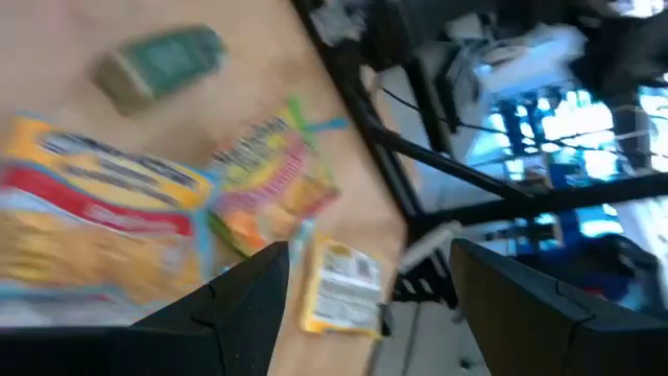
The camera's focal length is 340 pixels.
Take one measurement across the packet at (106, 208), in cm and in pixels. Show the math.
Actual size ≈ 9.5 cm
Opposite edges: (101, 295), (111, 147)
Size in the image = √((111 − 101)² + (295 − 147)²) = 148 px
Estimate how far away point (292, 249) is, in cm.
40.4
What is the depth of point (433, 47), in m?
0.921
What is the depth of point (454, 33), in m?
1.057
